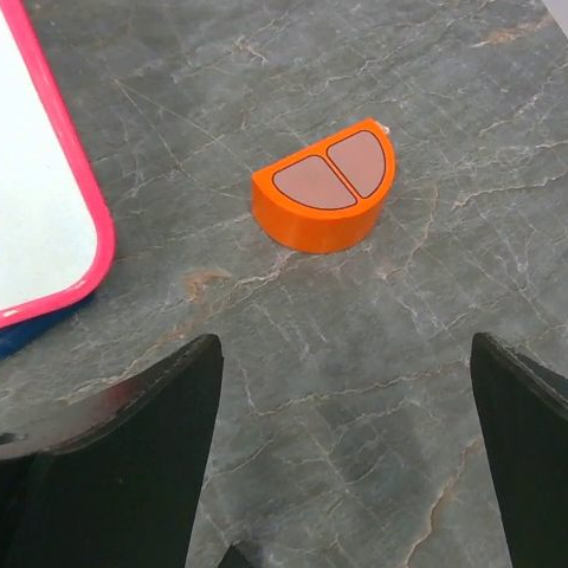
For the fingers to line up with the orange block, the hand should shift 11 mm left.
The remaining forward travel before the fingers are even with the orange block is 82 mm.
